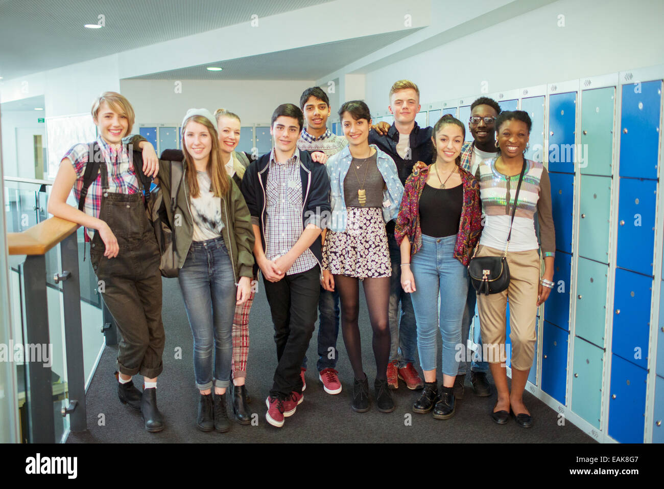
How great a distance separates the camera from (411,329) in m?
3.52

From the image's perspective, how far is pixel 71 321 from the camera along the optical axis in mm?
2840

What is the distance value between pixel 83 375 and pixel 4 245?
1.18 metres

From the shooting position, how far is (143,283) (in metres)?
2.80

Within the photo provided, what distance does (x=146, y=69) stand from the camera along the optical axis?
8305 millimetres

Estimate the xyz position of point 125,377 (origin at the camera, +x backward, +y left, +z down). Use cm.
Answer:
(-318, 118, 76)

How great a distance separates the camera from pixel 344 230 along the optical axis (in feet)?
9.92

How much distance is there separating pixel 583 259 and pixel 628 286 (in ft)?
1.05

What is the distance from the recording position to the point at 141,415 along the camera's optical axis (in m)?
3.14

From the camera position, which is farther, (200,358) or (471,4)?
(471,4)

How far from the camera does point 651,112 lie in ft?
7.82

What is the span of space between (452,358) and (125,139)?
207cm

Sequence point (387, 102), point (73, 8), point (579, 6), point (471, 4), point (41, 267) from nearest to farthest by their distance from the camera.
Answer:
point (41, 267) < point (579, 6) < point (471, 4) < point (73, 8) < point (387, 102)

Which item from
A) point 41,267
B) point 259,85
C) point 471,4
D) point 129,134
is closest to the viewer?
point 41,267

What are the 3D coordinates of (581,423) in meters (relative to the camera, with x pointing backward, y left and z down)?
(-2.94, -1.32, 0.95)

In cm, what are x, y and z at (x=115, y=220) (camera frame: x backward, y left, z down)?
(-267, 104, -11)

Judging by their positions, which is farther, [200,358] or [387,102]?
[387,102]

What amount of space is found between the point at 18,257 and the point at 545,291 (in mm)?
2484

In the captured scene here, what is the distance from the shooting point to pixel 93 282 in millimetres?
4562

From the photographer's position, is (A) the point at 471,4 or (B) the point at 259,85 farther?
(B) the point at 259,85

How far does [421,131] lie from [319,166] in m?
0.73

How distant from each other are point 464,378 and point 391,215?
1183 millimetres
